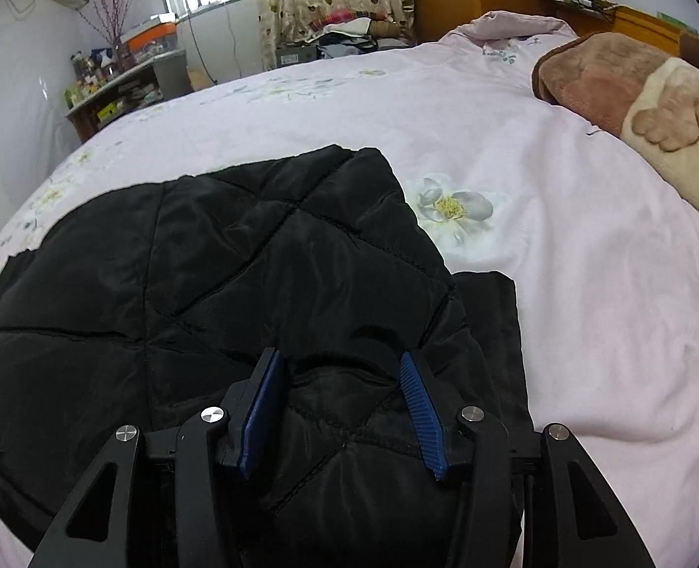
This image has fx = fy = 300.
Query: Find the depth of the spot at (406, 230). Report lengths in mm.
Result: 145 millimeters
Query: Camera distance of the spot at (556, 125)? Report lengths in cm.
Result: 32.8 centimeters
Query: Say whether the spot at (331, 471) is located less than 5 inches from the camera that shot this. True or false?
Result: True
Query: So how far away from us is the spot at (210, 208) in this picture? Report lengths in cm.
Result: 14.2 centimeters
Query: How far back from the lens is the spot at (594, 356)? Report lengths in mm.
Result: 133 millimeters
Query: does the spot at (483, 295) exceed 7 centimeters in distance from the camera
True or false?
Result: True
